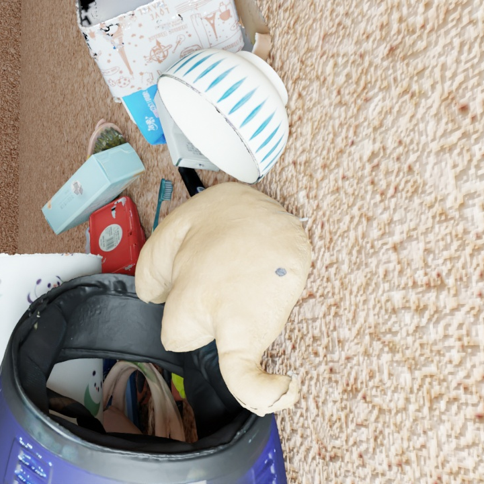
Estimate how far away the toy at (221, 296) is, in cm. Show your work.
Endpoints: (246, 184), (247, 409)
Physical span ≈ 17.2 cm
Apparent span = √((247 − 246)² + (409 − 184)²) = 225 px
Focal length ≈ 620 px
Distance from the camera = focal length × physical span ÷ apparent span = 620 × 17.2 ÷ 225 = 47.4 cm
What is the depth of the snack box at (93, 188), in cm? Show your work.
Endpoints: (50, 226), (134, 149)
Physical span ≈ 17.0 cm
Apparent span = √((134 − 50)² + (226 − 149)²) = 114 px
Distance from the camera = focal length × physical span ÷ apparent span = 620 × 17.0 ÷ 114 = 92.5 cm
